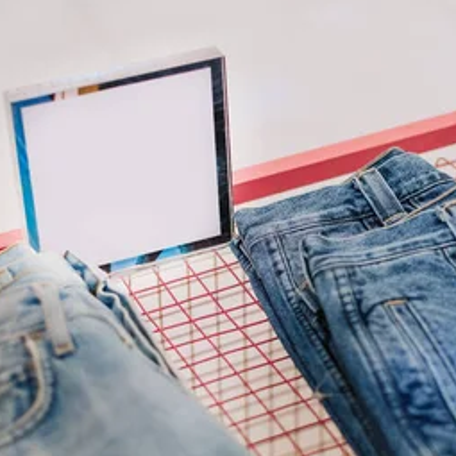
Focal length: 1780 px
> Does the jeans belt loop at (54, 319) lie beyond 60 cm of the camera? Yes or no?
Yes
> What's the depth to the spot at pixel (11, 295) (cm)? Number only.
127
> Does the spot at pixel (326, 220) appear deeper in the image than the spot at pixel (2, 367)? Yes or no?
Yes
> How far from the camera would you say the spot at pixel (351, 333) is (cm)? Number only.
129
